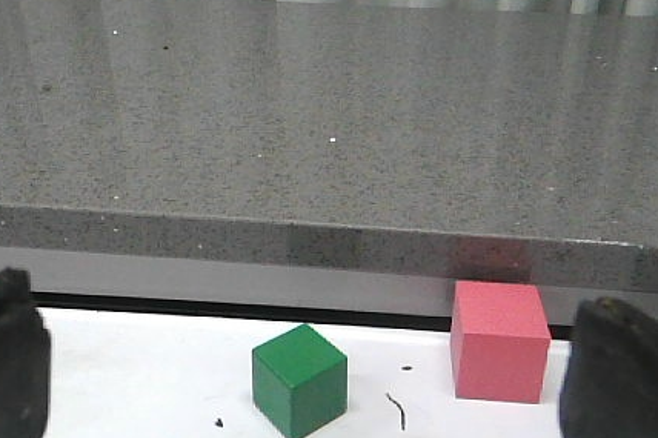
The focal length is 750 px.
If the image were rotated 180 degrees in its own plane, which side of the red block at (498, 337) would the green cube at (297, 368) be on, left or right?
Right

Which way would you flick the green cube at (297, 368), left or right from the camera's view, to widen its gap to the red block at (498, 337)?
Left

